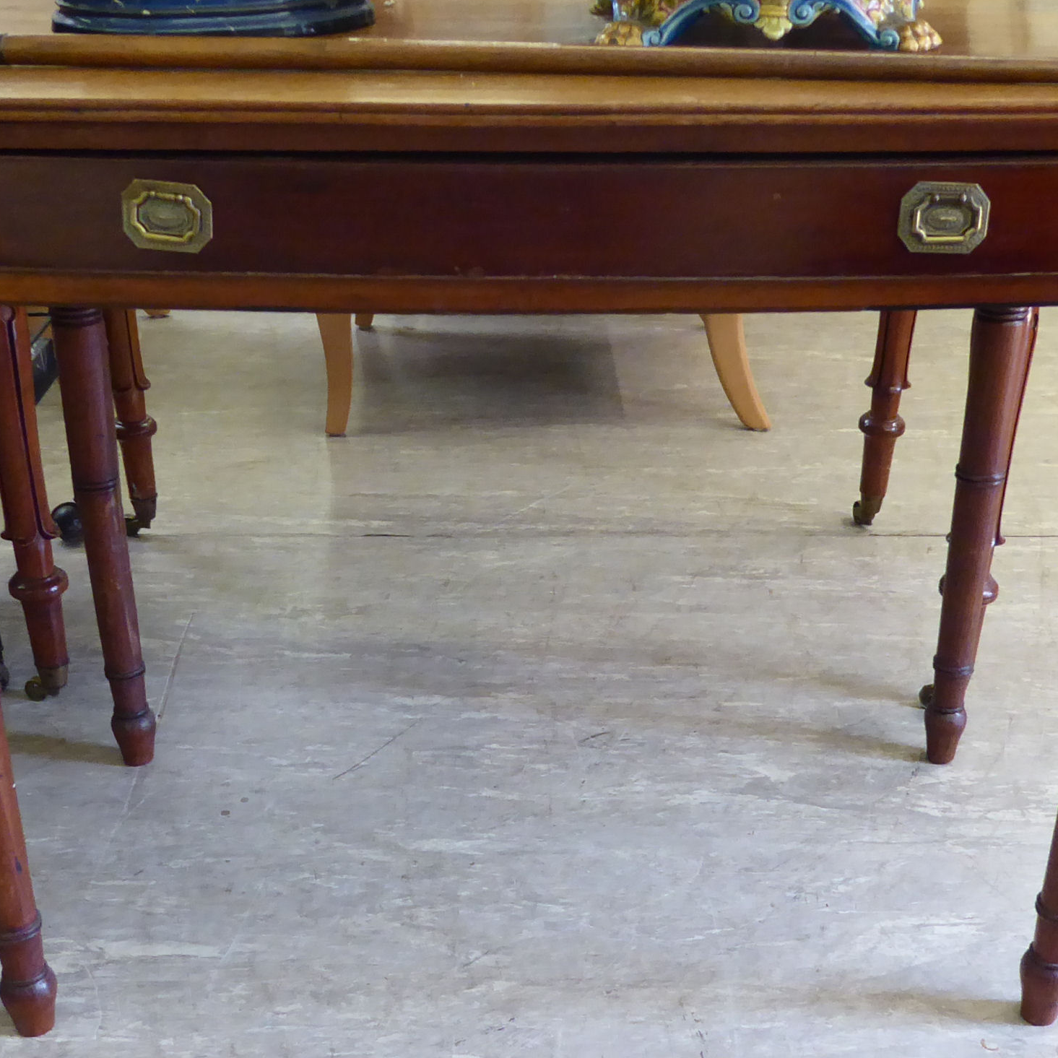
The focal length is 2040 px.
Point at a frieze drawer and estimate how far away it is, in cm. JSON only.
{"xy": [548, 216], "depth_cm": 114.3}
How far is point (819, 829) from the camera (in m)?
1.592
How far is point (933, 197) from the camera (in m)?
1.140
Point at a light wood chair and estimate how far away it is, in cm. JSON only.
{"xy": [711, 325], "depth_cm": 233.5}
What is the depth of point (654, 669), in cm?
183.0
